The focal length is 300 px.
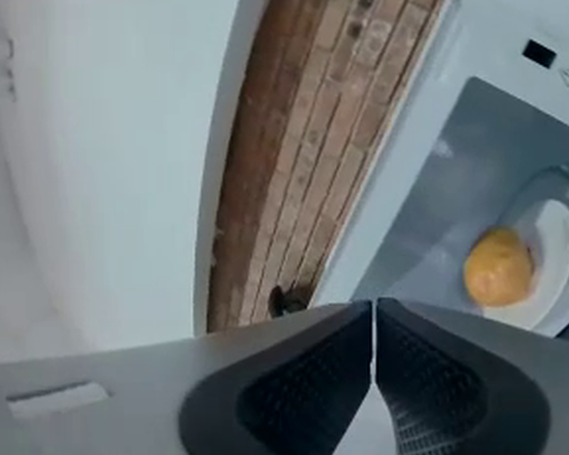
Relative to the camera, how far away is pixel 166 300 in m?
1.331

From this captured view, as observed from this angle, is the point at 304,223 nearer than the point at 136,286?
Yes

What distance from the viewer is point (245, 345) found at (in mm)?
88

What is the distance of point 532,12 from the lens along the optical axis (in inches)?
3.62

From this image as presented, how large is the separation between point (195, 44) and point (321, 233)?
0.617 metres

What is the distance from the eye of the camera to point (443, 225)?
1.419 ft

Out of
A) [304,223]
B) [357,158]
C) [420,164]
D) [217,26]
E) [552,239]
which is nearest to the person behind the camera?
[420,164]

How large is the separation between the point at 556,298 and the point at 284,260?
34.77 inches

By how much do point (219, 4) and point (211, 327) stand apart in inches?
56.29

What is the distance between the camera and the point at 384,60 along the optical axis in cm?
56.5

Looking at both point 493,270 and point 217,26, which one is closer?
point 493,270

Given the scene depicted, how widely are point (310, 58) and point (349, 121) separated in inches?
7.27

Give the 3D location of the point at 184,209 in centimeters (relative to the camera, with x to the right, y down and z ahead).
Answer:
(-30.6, -4.7, 94.1)

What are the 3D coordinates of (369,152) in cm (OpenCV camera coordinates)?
(20.6, -18.4, 70.5)

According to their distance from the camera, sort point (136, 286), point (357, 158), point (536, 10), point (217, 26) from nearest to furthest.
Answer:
1. point (536, 10)
2. point (217, 26)
3. point (357, 158)
4. point (136, 286)

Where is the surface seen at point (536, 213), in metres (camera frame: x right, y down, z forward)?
(0.300, -0.002, 0.280)

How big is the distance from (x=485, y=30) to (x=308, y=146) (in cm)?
66.2

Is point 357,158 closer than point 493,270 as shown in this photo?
No

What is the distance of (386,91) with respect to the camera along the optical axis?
0.602 meters

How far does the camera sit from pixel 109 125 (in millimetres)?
928

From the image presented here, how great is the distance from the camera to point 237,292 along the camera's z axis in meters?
1.296

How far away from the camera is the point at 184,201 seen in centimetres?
92.2

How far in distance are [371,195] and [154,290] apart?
4.303 feet
